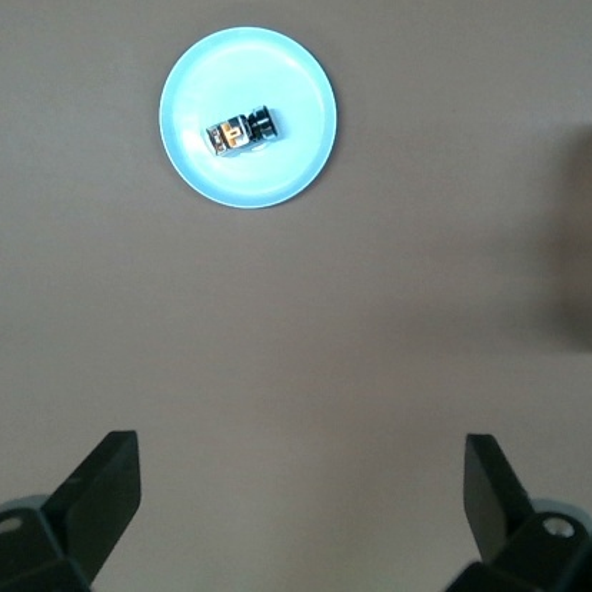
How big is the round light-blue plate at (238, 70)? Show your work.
Real size ≈ 18.6 cm
Edges: (248, 27), (248, 208)
Size in pixels = 208 - 27 = 181 px
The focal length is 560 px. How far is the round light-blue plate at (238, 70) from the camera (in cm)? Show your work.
Depth = focal length × real size / size in pixels = 560 × 18.6 / 181 = 57.5 cm
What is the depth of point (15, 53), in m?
0.587
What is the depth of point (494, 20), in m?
0.583
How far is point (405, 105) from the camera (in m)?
0.594
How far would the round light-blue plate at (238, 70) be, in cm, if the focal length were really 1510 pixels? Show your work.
Depth = focal length × real size / size in pixels = 1510 × 18.6 / 181 = 155.2 cm
